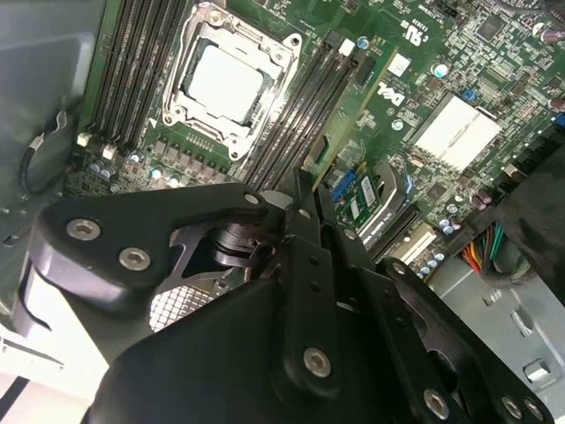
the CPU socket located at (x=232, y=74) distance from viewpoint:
0.237 m
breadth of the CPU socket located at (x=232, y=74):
0.079 m
